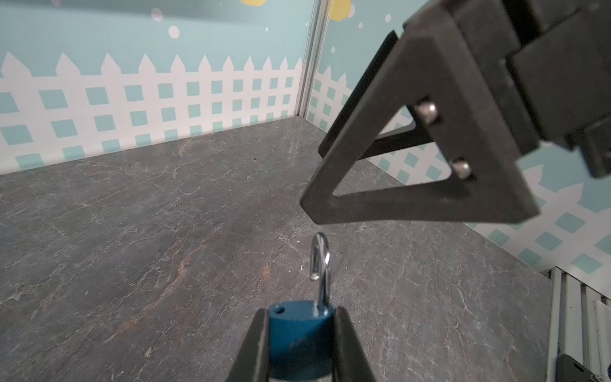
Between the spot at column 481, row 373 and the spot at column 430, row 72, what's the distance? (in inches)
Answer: 15.5 in
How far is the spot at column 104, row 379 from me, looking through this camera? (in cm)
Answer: 22.9 cm
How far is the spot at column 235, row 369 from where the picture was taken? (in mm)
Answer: 64 mm
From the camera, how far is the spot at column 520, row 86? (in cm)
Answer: 6.5 cm
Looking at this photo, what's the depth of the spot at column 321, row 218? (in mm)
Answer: 114 mm
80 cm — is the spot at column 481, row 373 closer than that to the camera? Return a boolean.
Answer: true
